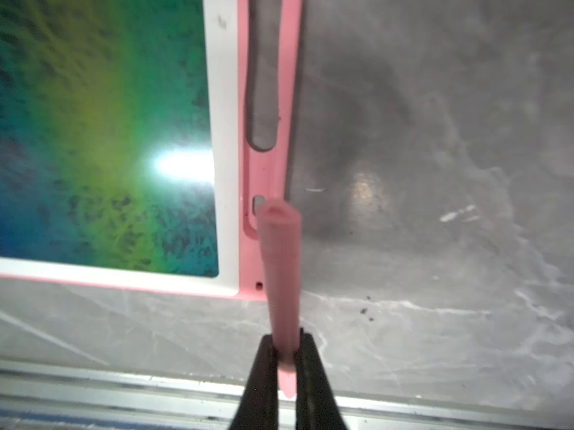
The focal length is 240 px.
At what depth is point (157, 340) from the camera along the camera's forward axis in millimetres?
126

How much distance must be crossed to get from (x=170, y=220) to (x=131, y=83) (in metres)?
0.04

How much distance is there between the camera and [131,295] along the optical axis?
0.11m

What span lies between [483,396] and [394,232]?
0.14 m

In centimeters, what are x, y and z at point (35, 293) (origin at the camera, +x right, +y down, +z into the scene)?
(-12.0, 3.5, 10.9)

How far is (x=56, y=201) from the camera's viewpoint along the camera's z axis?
0.09 metres

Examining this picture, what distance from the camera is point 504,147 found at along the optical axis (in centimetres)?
8.4

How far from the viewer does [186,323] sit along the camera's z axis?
11.9cm

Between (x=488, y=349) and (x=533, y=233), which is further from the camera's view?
(x=488, y=349)

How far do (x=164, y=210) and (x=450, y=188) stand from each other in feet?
0.34

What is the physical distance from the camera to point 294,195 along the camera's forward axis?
9.0 centimetres

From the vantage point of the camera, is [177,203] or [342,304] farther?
[342,304]

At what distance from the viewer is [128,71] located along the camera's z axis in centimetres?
6.7

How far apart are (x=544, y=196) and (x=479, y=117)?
41 millimetres

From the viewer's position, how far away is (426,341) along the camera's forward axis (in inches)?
5.18

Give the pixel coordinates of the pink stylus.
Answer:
(279, 268)

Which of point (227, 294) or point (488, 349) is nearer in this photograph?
point (227, 294)

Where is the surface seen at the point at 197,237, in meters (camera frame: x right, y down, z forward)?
(-0.035, 0.008, 0.094)
